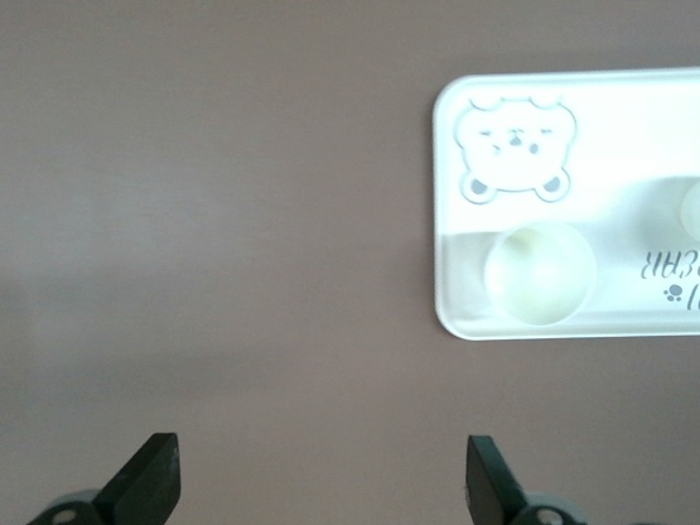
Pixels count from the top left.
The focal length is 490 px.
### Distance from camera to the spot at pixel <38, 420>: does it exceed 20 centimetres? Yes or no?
Yes.

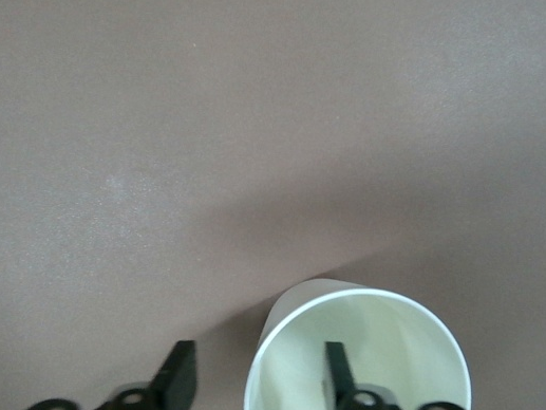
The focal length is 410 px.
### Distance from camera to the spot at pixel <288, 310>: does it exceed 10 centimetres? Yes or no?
Yes.

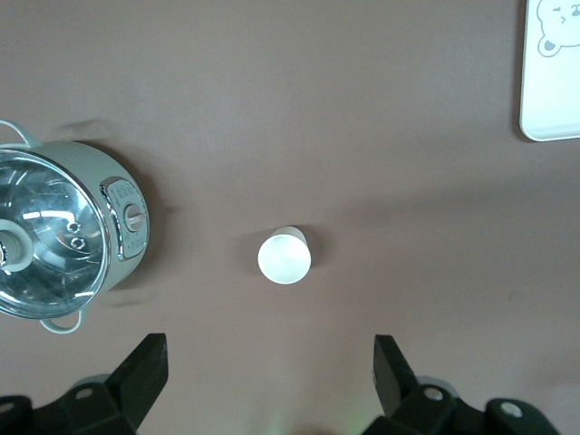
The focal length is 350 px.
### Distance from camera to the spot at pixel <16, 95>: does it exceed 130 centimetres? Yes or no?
No.

